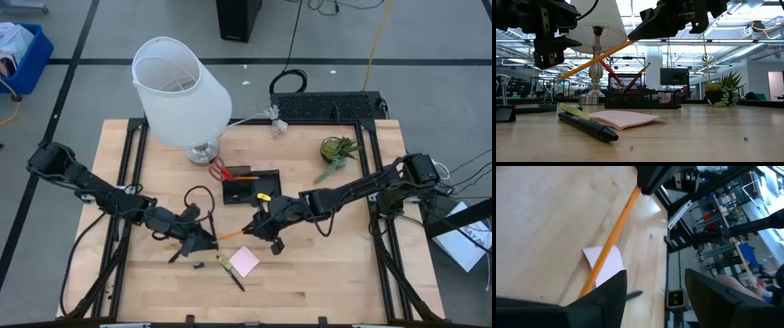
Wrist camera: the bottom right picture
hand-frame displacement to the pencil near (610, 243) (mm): left by 38, up by 14, forward by 31
